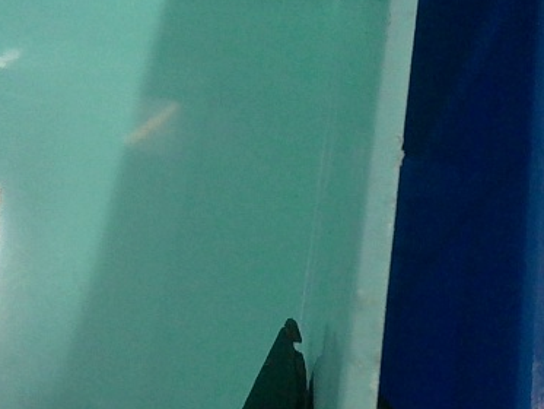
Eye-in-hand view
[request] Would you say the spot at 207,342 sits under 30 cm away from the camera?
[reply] yes
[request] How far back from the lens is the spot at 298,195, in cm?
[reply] About 17.2 cm.
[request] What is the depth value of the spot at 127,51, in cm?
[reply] Its depth is about 18.5 cm.
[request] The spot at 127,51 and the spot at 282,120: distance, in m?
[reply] About 0.054 m, straight-line.
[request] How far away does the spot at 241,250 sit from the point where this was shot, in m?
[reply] It's roughly 0.168 m from the lens.
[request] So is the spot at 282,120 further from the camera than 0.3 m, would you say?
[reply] no
